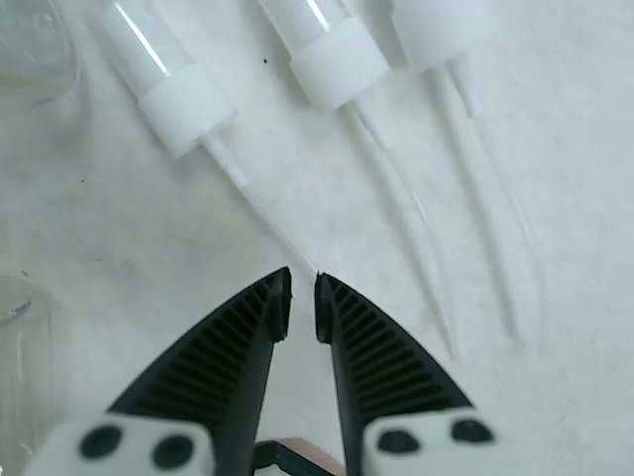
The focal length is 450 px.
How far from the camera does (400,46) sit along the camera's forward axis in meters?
0.136

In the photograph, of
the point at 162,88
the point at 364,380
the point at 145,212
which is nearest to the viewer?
the point at 364,380

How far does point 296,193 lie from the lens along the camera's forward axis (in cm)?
15.2

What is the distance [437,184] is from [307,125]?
4.8cm

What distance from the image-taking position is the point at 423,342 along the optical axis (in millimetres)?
173

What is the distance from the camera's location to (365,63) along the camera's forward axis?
0.429ft

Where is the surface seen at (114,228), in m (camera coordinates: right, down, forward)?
(-0.074, -0.003, 0.157)

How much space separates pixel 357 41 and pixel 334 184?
45mm

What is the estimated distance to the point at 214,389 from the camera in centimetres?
9.0

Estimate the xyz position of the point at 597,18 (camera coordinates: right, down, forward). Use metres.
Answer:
(0.081, -0.065, 0.133)

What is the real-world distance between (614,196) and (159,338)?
0.171 m

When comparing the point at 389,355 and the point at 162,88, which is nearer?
the point at 389,355

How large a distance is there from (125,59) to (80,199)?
52mm

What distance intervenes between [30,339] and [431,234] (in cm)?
15.8

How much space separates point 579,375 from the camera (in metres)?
0.177

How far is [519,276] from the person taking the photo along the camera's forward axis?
163 mm

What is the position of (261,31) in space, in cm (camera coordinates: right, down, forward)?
(-2.0, -6.2, 13.5)

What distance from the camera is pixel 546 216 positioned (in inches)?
6.08

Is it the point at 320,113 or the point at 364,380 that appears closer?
the point at 364,380

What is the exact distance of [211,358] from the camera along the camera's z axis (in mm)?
98

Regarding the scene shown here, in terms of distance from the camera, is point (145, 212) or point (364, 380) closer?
point (364, 380)

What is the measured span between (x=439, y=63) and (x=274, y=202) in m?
0.068

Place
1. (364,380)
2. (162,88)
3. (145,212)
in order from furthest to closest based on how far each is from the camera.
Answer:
1. (145,212)
2. (162,88)
3. (364,380)
